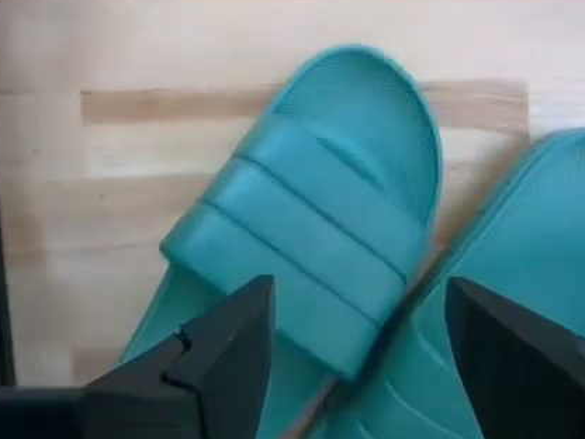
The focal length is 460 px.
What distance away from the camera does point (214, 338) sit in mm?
72

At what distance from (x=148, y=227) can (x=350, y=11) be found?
0.512ft

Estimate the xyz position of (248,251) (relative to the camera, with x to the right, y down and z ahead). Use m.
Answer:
(-0.017, 0.013, 0.184)

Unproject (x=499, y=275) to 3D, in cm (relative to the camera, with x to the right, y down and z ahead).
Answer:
(10.7, 2.9, 22.9)

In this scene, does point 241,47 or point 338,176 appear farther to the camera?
point 241,47

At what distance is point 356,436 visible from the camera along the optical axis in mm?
208

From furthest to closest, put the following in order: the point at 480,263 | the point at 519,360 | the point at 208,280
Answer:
the point at 480,263 → the point at 208,280 → the point at 519,360

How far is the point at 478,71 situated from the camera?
244 millimetres

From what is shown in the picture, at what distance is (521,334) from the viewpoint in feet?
0.234

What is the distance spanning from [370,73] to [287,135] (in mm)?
58

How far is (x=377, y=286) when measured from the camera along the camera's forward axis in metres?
0.198

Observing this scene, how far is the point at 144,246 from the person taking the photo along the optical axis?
24.6 cm

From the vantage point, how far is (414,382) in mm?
197

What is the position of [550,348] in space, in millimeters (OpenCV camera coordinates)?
(39, 20, 67)

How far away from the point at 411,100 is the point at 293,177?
0.248 feet

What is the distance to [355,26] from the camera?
0.781 ft

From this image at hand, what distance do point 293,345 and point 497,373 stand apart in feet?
0.404

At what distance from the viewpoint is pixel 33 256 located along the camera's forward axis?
9.61 inches

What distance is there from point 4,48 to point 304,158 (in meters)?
0.163

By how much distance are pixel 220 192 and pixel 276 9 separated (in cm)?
11.1

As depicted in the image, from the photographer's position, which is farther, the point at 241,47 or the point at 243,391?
the point at 241,47

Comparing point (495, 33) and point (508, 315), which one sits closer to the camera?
point (508, 315)

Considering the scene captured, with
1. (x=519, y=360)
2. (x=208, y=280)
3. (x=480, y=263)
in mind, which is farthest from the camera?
(x=480, y=263)
